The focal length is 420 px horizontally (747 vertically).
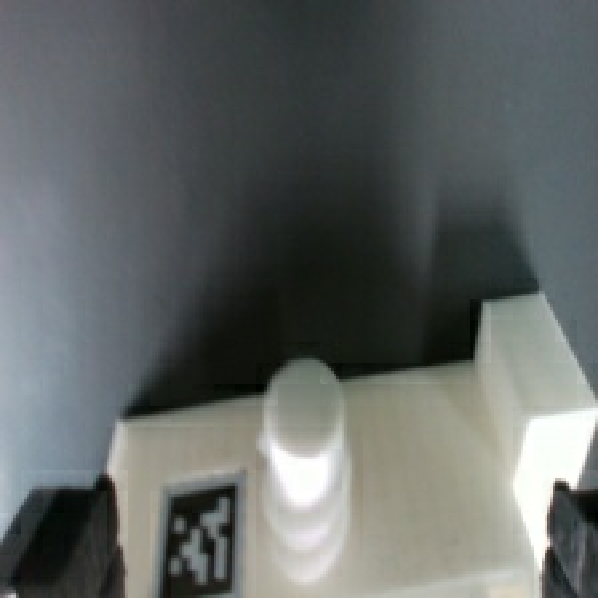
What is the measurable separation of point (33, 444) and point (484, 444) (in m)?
0.147

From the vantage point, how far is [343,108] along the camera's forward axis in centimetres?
11.2

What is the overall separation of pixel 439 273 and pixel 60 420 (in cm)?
12.6

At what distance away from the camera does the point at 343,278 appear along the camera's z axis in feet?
0.430

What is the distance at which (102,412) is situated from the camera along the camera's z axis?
0.140 metres

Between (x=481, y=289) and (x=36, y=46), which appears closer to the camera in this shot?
(x=36, y=46)

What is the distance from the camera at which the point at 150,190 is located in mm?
115

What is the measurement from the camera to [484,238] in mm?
131

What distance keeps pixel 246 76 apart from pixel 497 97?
6.8 centimetres

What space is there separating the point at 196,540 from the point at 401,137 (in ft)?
0.281

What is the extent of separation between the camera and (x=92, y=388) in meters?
0.136

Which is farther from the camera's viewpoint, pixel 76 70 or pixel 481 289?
pixel 481 289

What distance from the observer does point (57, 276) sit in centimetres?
12.1

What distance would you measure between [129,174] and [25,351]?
50 mm

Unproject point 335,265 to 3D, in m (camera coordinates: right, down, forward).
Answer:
(0.010, -0.005, 0.129)

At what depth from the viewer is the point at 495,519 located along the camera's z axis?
0.118m

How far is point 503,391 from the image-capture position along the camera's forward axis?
0.421 feet

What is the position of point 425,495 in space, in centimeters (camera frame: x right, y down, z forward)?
(3.6, 3.3, 12.2)

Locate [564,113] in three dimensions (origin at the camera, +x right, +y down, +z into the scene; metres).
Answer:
(0.074, -0.029, 0.119)

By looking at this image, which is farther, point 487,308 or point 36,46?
point 487,308

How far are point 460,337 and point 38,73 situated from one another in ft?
0.427
